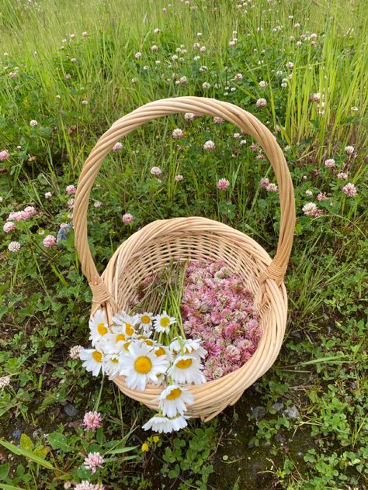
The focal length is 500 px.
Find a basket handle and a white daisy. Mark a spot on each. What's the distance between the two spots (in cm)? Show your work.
Basket handle: at (169, 109), depth ≈ 55.7 cm
White daisy: at (142, 366), depth ≈ 56.5 cm
Offset across the image ≈ 28.8 cm
Depth offset = 56.5 − 55.7 = 0.8 cm
Distance = √(offset across the image² + depth offset²) = √(28.8² + 0.8²) = 28.8 cm
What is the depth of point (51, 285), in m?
0.814
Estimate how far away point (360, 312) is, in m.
0.760
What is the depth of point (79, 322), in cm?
73.4
